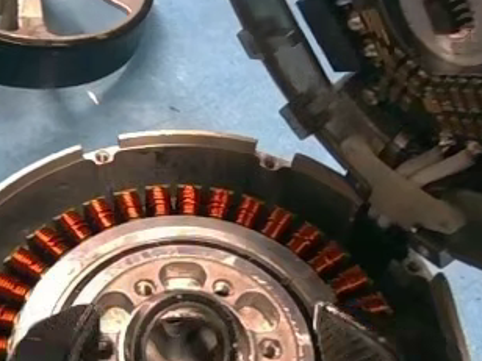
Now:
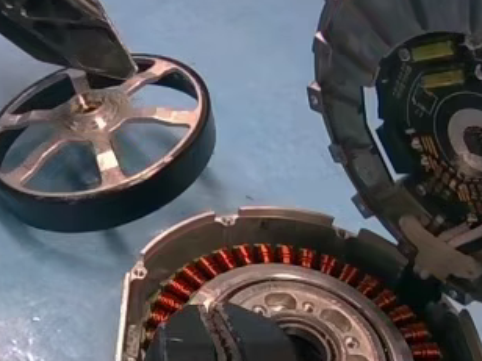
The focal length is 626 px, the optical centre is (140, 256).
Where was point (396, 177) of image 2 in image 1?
[335, 78]
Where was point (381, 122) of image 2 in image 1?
out of view
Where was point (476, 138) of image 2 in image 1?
[444, 5]
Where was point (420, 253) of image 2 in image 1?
[375, 193]
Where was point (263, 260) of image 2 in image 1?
[155, 211]
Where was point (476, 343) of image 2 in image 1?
[454, 328]
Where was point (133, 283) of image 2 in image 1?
out of view
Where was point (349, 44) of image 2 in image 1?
out of view
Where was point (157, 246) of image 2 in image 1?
out of view
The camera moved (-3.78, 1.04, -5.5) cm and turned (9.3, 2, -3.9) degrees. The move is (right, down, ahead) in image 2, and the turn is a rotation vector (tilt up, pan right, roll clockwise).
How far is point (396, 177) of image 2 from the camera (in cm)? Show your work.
Same point in image 1: (335, 78)
Lens distortion: small
Without the rotation = (335, 78) rotated by (-9.3, -2, 3.9) degrees = (314, 197)
Disparity in x = 314 - 396 = -82 px
Pixels from centre = 314 - 140 = 174 px
Depth = (focal length · move right - pixels from centre · move ahead) / disparity = (626 · (-3.78) - 174 · (-5.5)) / (-82) = (-2366.28 - (-957)) / (-82) = -1409.28 / (-82) = 17.2 cm
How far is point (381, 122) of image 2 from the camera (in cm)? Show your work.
Same point in image 1: out of view, so can't triangulate
Depth by eye ≈ 16.3 cm
